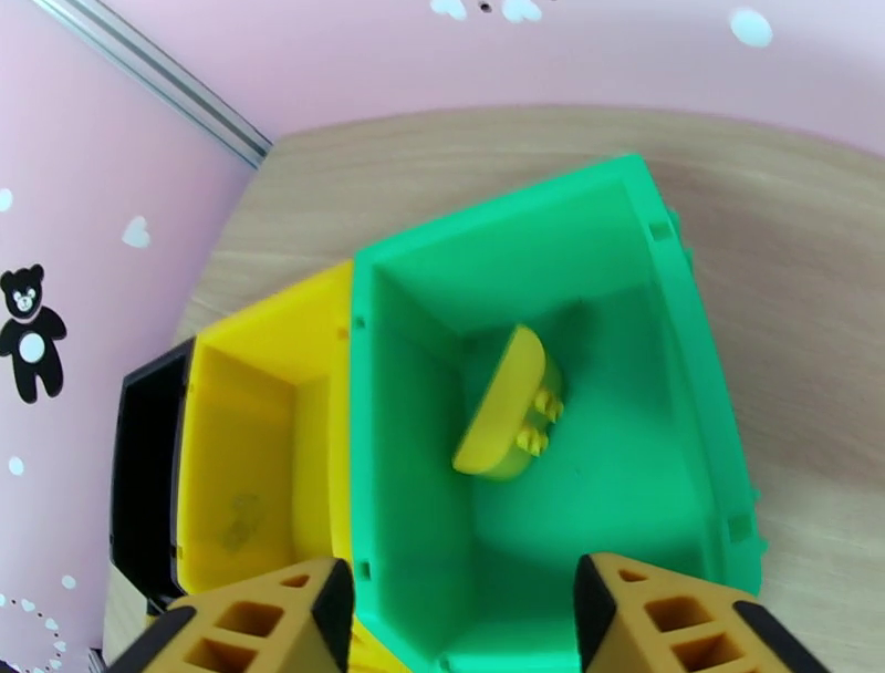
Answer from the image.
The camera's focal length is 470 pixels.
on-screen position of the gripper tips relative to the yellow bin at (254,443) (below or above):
below
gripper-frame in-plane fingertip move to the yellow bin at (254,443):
left by 11 cm / down by 7 cm
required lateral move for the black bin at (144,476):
left
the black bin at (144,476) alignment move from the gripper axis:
left by 23 cm / down by 12 cm
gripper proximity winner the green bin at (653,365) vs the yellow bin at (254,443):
the green bin
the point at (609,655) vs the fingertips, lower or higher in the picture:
lower
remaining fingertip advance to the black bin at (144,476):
14 cm
